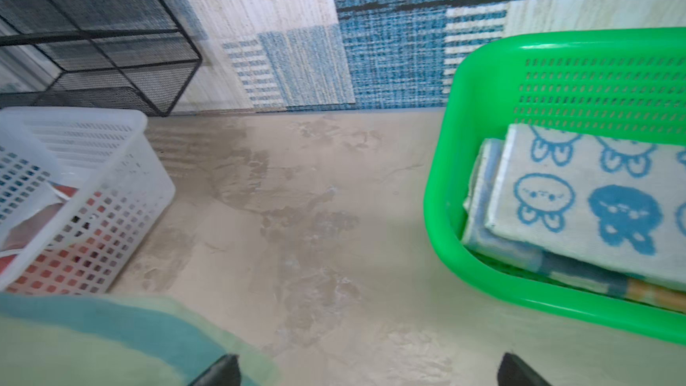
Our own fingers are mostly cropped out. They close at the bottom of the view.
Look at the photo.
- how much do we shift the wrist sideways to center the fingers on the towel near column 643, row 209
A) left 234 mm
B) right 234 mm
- B
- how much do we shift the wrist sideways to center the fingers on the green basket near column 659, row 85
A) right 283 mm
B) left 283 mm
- A
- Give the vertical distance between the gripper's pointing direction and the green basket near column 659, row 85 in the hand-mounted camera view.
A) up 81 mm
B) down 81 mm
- A
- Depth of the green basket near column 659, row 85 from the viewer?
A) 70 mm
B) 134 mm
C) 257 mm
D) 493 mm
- C
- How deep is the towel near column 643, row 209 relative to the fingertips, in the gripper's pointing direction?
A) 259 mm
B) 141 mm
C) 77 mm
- B
